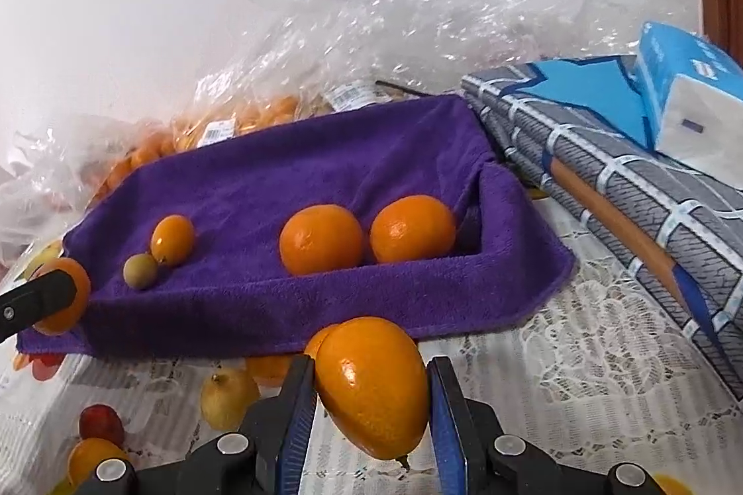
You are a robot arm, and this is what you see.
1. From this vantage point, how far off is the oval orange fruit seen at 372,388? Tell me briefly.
Close to 9.9 centimeters.
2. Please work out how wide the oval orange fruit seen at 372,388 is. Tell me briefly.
2.9 centimeters, roughly.
